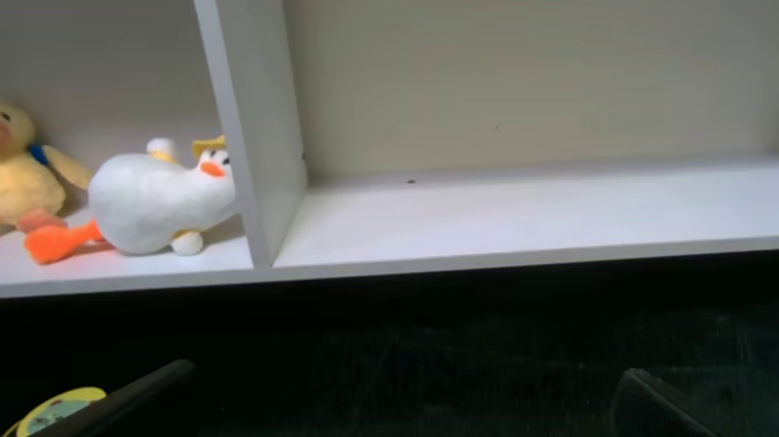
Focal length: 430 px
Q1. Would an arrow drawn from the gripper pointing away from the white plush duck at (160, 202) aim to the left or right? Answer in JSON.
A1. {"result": "right"}

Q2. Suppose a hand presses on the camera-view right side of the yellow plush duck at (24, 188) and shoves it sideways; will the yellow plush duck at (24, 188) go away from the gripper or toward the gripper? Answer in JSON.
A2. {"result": "away from the gripper"}

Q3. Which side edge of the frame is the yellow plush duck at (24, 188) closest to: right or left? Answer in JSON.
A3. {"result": "left"}

